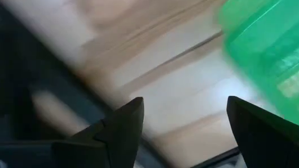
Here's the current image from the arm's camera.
Give the straight-line distance between the basket at pixel [291, 55] and the tool tip.
Answer:
118mm.
